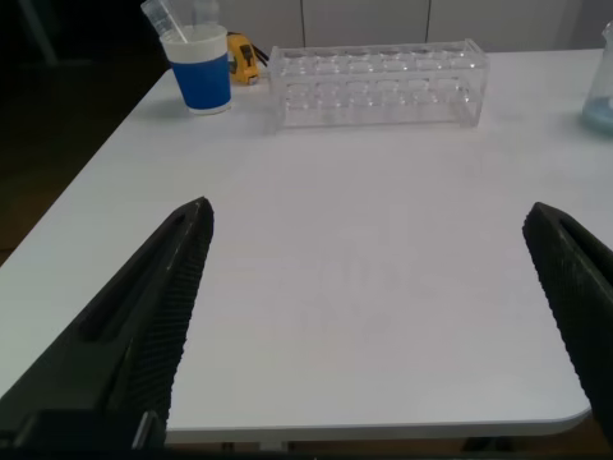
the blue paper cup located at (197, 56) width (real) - 0.063 m
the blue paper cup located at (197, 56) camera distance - 0.474 m
